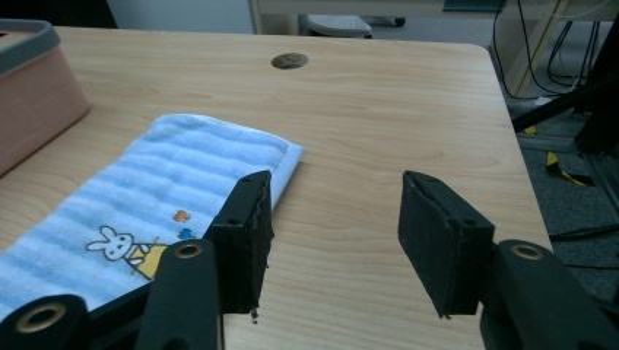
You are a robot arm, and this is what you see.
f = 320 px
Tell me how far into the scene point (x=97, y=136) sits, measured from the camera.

318 mm.

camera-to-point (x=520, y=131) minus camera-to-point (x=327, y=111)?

862 mm.

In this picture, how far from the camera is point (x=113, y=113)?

348 mm.

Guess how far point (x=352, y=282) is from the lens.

191 mm.

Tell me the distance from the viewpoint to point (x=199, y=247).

70 mm.

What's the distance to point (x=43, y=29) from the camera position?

312 mm.

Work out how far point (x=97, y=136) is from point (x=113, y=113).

43 mm.

